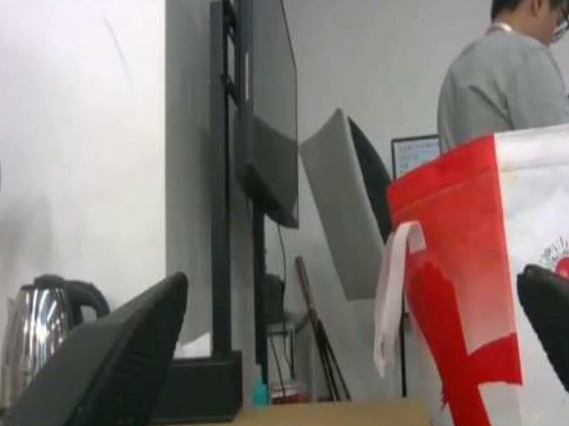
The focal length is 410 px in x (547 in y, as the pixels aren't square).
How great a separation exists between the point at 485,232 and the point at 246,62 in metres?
0.694

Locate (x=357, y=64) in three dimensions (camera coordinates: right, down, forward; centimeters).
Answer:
(54.9, -83.4, 307.1)

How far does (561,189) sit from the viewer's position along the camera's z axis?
1.038 ft

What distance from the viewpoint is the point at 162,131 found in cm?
99.4

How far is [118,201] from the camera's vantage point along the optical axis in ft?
3.277

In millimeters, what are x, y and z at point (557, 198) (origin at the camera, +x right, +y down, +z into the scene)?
(223, -9, 316)

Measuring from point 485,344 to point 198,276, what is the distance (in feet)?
2.995

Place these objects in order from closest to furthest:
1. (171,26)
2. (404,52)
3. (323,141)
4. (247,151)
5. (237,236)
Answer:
(247,151), (171,26), (237,236), (323,141), (404,52)

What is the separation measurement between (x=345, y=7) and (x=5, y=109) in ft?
8.478

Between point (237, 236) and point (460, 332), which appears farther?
point (237, 236)

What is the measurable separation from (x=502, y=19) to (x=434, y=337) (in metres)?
0.970

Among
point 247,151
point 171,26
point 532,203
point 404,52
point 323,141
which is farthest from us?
point 404,52

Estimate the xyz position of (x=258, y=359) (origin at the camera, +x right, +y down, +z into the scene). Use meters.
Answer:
(-0.097, 0.425, 1.568)

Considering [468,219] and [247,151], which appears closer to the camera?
[468,219]

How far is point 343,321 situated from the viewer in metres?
2.846

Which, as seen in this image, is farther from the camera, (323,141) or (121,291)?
(323,141)

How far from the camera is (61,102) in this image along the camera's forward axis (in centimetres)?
103.4

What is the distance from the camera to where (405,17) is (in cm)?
301.2

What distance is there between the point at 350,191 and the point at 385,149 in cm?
118.8

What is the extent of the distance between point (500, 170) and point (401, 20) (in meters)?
2.964

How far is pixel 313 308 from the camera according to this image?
9.100 feet

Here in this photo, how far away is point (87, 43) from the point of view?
3.390 ft

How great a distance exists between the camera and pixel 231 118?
1272 mm
